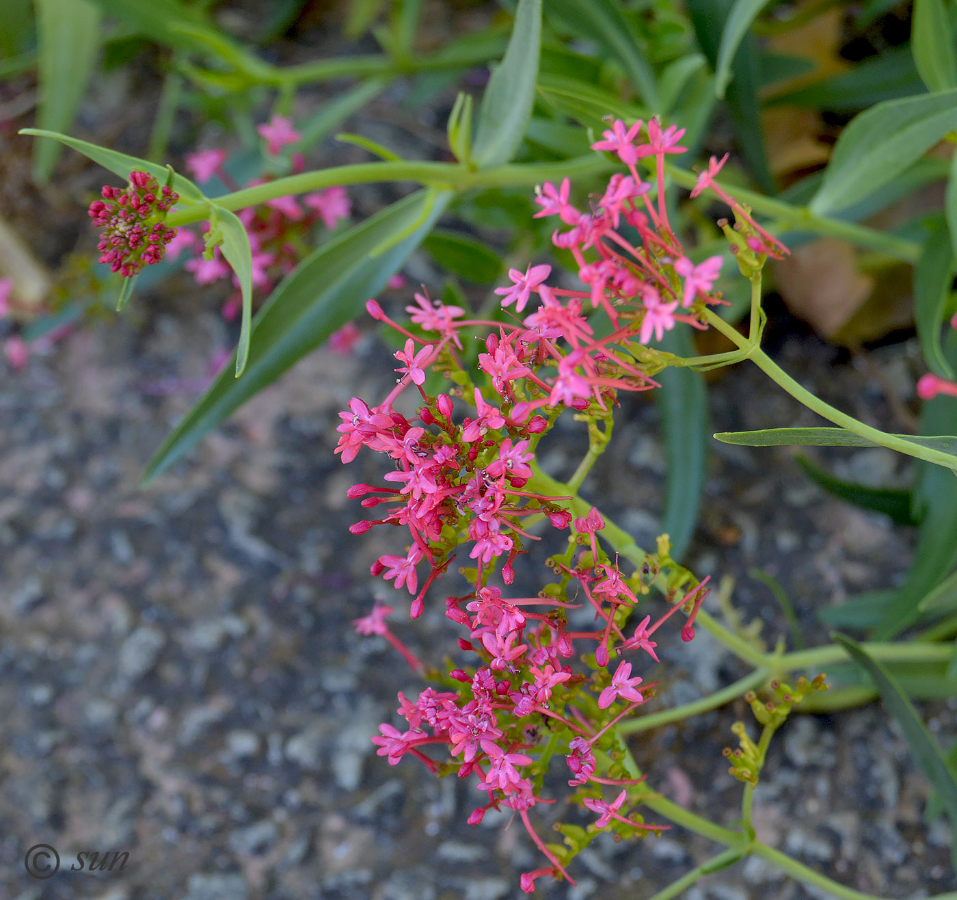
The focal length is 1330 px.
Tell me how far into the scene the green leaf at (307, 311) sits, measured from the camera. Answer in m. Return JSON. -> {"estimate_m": 0.209}
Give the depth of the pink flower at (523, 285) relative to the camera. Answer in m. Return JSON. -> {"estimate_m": 0.160}
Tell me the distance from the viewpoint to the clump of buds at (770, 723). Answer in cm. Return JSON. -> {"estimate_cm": 17.2}
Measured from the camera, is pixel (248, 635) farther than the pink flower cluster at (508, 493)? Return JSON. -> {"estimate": true}
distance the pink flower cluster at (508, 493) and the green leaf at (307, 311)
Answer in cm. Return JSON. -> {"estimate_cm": 6.8}
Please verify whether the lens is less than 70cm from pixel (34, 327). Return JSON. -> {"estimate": true}
